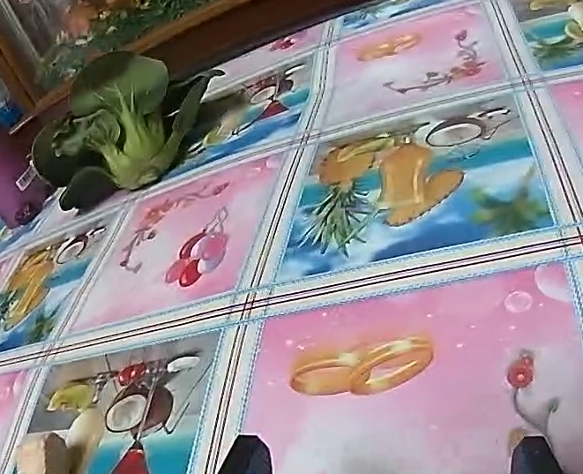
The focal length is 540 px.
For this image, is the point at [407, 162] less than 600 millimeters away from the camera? Yes.
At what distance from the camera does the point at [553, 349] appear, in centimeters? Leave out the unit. 15.5
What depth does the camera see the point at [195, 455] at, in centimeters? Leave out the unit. 18.9
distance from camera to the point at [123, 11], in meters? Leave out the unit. 1.248
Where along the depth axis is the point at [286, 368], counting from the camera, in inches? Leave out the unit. 7.9
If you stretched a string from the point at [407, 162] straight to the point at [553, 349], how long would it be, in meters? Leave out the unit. 0.143
